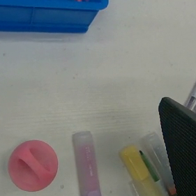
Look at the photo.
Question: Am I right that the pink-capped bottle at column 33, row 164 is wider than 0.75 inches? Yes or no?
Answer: yes

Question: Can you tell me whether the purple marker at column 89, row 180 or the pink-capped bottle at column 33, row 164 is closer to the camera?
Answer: the pink-capped bottle

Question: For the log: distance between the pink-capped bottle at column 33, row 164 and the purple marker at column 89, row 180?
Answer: 5.7 inches

